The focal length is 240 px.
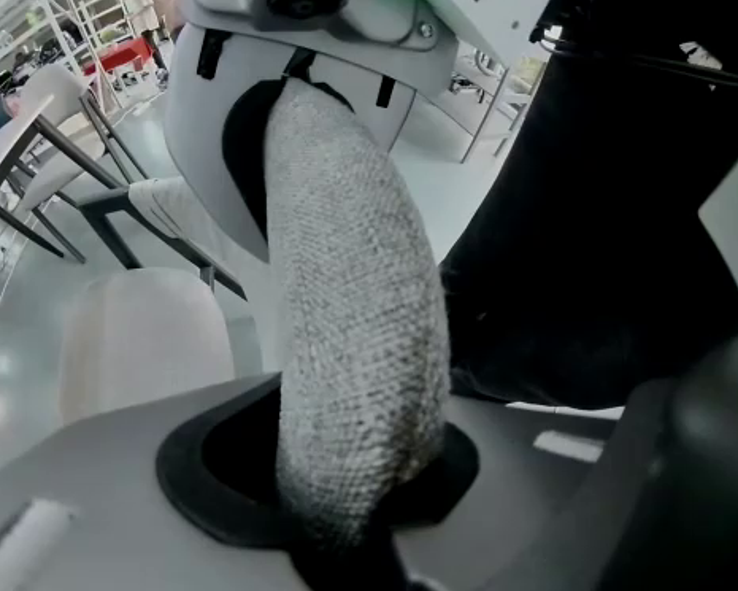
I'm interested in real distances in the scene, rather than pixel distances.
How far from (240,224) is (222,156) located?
0.032m

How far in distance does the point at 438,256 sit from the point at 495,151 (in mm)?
1015

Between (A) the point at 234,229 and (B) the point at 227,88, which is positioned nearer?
(B) the point at 227,88

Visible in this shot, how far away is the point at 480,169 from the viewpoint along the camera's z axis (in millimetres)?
1321

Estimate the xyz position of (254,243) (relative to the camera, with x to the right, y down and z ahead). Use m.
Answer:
(-0.054, -0.024, 0.102)

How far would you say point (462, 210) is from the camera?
3.832 feet

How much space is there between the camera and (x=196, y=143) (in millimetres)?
68

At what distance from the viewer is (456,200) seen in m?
1.182

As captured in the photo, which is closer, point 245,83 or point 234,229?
point 245,83

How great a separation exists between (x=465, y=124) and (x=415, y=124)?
0.347 m

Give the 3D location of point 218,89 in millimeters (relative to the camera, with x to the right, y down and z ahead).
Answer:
(-54, -79, 58)

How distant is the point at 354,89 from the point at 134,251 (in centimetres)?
126.1

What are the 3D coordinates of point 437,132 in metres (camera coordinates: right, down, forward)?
(0.504, -1.049, 1.386)

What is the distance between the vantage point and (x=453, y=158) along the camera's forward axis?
1.305 m

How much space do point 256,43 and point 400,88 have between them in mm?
72

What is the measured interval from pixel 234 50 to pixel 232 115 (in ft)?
0.089

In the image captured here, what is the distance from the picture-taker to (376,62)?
0.081m

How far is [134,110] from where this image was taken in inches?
41.04

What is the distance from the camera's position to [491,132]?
3.885ft

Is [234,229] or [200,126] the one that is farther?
[234,229]

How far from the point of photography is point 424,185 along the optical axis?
1176 millimetres
